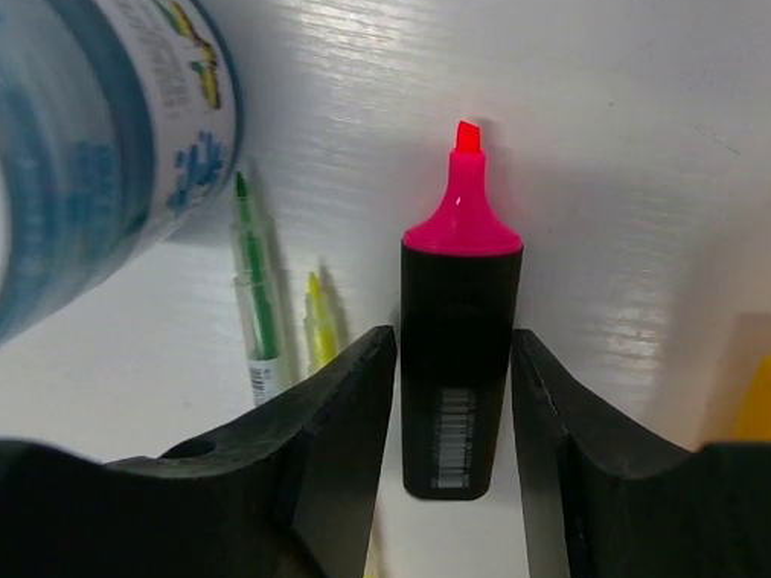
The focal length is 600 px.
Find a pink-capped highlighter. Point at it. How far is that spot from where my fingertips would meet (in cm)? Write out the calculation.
Where the fingertips would meet: pixel (449, 342), depth ≈ 14.9 cm
Pink-capped highlighter: pixel (462, 255), depth ≈ 13.2 cm
Forward = object depth − fingertip depth = 13.2 − 14.9 = -1.7 cm
Right of the fingertips ≈ 0.3 cm
Down from the fingertips ≈ -2.1 cm
Distance = √(forward² + right² + down²) = √((-1.7)² + 0.3² + (-2.1)²) = 2.7 cm
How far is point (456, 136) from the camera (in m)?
0.136
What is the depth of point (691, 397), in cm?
16.2
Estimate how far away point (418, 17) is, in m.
0.127
